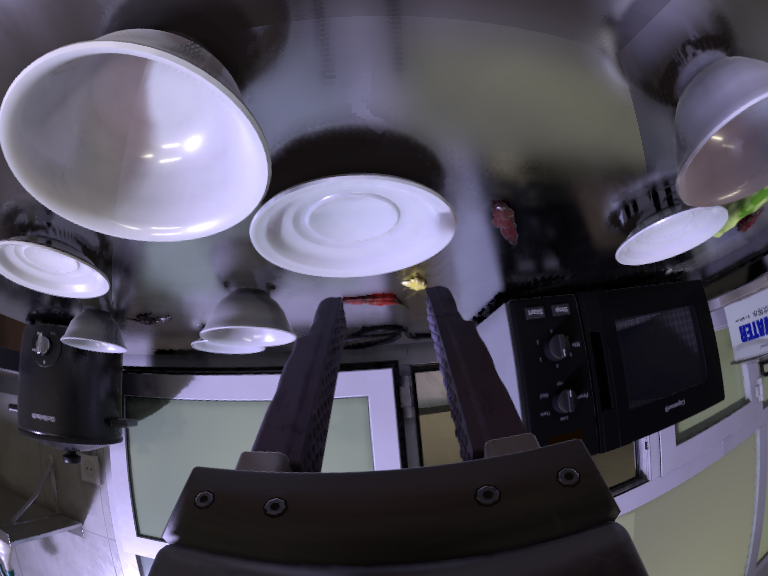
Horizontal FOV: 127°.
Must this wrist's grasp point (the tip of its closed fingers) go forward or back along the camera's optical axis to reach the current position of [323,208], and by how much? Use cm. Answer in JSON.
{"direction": "forward", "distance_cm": 5.7}

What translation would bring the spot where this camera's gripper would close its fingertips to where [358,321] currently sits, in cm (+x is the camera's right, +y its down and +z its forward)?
(-4.2, 4.5, 38.9)

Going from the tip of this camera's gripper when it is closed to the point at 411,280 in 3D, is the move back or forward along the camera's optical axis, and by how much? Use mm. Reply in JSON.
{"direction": "forward", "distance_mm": 213}

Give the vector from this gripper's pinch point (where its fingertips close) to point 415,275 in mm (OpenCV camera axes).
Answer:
(34, -23, 209)

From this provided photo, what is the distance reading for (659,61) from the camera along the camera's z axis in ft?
0.356

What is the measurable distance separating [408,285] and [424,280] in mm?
19

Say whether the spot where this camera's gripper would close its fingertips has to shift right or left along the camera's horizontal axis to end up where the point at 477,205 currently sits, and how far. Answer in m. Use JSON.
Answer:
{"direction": "right", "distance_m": 0.069}

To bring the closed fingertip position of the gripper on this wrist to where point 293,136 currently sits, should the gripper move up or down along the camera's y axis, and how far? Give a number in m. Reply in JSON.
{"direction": "up", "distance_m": 0.088}

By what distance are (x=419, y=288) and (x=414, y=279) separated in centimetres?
1.6

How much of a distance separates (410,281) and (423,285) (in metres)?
0.015

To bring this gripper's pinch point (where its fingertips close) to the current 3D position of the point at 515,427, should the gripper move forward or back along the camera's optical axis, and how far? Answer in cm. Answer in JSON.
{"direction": "back", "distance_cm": 9.3}

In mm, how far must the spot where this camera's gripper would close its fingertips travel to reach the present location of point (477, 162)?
107

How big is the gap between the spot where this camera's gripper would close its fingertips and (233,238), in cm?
16.0

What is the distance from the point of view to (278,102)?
0.141 metres

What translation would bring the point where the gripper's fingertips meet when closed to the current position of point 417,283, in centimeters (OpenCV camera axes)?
(3.6, -1.4, 21.0)

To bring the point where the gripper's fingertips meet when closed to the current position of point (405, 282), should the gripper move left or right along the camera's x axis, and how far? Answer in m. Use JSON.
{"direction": "right", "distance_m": 0.023}

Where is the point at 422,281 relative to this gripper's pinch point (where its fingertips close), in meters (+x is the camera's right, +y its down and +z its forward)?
(0.042, -0.017, 0.214)

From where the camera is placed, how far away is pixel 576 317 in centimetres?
45.5

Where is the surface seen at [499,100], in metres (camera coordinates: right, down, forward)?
(0.057, -0.093, 0.149)

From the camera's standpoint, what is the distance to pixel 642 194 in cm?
23.2
